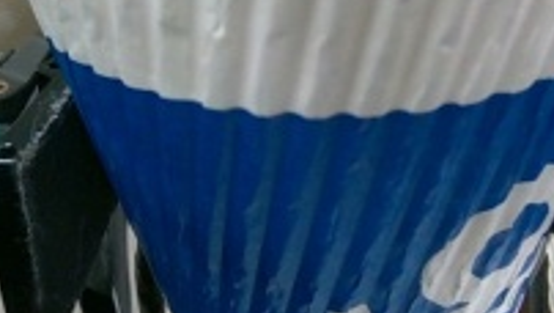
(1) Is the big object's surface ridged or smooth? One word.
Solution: Ridged
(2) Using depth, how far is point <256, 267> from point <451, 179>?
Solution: Roughly 0.026 meters
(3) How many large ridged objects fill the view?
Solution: One
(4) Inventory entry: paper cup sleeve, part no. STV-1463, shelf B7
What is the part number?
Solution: STV-1463
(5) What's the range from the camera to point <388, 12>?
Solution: Roughly 0.050 meters
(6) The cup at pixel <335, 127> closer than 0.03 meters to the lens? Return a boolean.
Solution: False
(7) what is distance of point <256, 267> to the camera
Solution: Roughly 0.074 meters
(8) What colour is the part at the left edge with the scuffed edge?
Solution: Black
